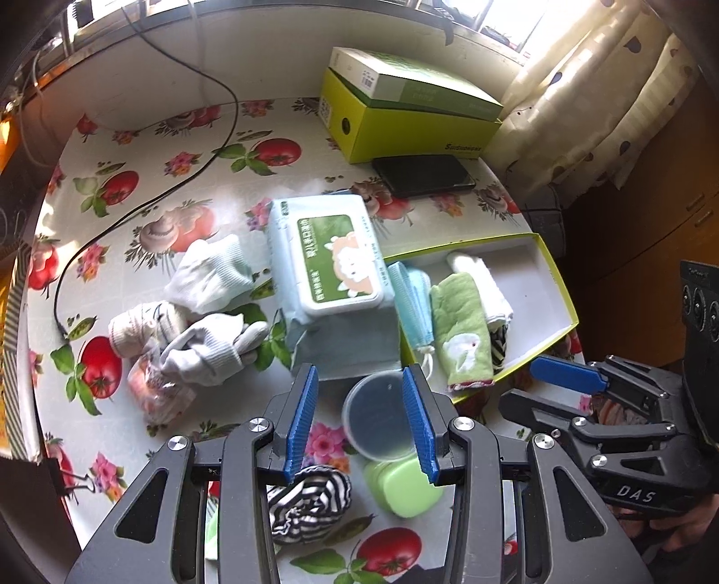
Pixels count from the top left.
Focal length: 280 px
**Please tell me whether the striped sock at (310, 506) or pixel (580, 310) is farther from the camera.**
Pixel (580, 310) lies farther out.

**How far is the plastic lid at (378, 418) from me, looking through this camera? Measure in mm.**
Roughly 187 millimetres.

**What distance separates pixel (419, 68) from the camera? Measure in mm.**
About 287 millimetres from the camera.

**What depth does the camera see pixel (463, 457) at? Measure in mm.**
The depth is 68 millimetres.

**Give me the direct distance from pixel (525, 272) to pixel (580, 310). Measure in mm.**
781 millimetres

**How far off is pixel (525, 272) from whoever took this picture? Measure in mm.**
It's 353 millimetres away.

